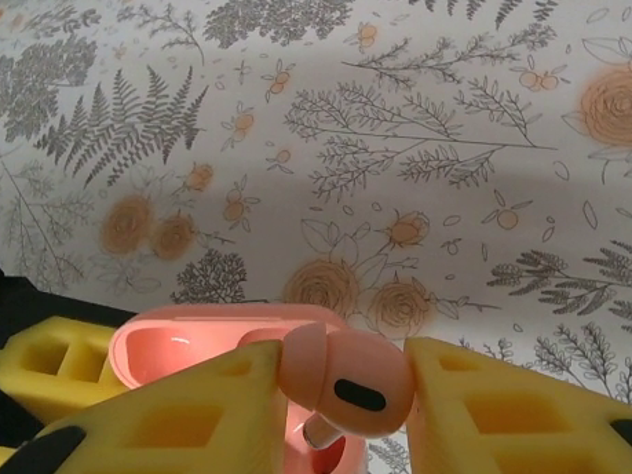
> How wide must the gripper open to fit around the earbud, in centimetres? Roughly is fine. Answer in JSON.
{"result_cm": 2}
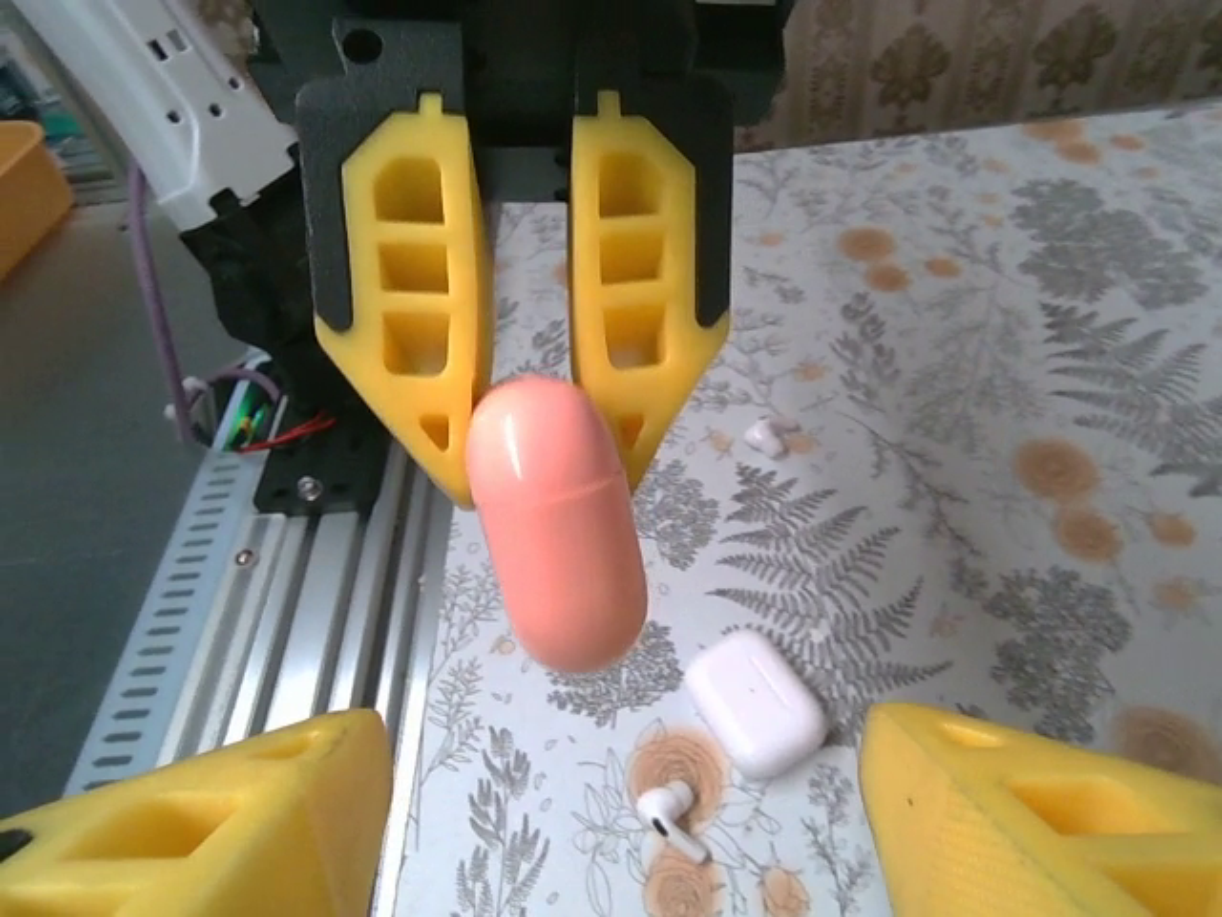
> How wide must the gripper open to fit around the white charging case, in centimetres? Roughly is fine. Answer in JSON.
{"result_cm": 4}
